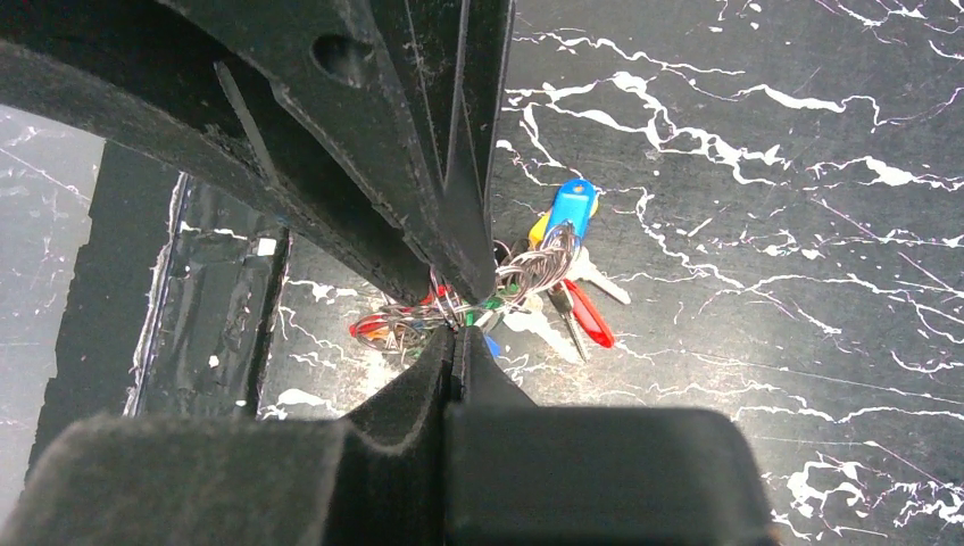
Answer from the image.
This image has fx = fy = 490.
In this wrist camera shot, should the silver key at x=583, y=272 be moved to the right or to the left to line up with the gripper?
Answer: Left
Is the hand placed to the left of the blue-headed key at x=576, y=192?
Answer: Yes
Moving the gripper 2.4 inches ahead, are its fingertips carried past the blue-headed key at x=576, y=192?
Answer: No
